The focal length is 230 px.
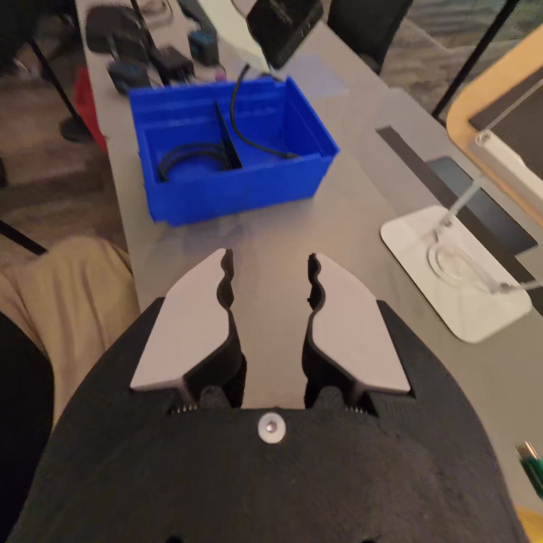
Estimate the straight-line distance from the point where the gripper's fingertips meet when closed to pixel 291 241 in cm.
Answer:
25.3

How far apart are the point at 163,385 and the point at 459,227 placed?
540 millimetres

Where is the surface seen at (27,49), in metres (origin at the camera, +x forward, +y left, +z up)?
(1.722, 1.848, 1.675)

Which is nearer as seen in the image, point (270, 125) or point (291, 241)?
point (291, 241)

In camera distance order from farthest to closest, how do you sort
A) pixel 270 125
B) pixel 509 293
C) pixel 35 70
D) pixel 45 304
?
pixel 35 70 → pixel 270 125 → pixel 509 293 → pixel 45 304

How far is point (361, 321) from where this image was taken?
0.080 meters

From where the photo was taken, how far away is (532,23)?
2.854 m

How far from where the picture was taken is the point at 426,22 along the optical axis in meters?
2.590

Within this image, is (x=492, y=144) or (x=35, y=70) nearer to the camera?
(x=492, y=144)

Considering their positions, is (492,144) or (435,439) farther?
(492,144)

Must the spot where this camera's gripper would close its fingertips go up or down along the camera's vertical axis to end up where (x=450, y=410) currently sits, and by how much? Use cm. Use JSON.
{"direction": "down", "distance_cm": 4.5}

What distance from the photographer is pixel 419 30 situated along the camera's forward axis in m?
2.487

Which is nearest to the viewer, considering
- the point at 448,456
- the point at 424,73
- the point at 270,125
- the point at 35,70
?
the point at 448,456

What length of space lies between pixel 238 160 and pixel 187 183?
0.101m

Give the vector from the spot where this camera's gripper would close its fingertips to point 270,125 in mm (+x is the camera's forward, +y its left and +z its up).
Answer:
(338, 2, 299)

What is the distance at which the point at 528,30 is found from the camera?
274.8cm

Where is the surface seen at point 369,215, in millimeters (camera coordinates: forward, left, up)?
(429, -185, 105)

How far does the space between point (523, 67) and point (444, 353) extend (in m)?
0.356

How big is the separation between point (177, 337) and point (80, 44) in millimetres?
2830

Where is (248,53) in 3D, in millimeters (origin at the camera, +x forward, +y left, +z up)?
(208, 21, 200)

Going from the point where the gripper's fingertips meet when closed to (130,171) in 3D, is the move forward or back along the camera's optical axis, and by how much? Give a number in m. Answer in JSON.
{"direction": "forward", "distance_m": 0.285}

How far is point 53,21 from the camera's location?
5.720 ft

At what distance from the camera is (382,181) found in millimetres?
471

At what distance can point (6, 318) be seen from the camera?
11.43 inches

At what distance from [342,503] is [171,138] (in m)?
0.533

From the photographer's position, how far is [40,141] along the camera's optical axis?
1.370 m

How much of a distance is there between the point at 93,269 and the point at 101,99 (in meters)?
0.434
